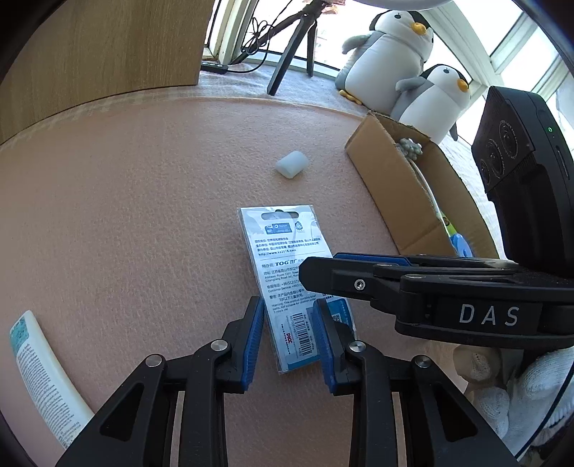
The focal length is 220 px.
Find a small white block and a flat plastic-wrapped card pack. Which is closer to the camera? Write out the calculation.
Small white block: pixel (292, 164), depth ≈ 19.7 cm
Flat plastic-wrapped card pack: pixel (283, 252), depth ≈ 14.1 cm
Compare the depths: 14.1 < 19.7
Closer: flat plastic-wrapped card pack
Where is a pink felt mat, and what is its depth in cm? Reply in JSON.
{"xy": [144, 216], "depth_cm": 13.8}
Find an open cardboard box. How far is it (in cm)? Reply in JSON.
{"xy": [395, 187], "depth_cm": 19.9}
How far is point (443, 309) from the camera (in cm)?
5.0
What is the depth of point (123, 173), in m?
0.144
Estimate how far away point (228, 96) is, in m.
0.243
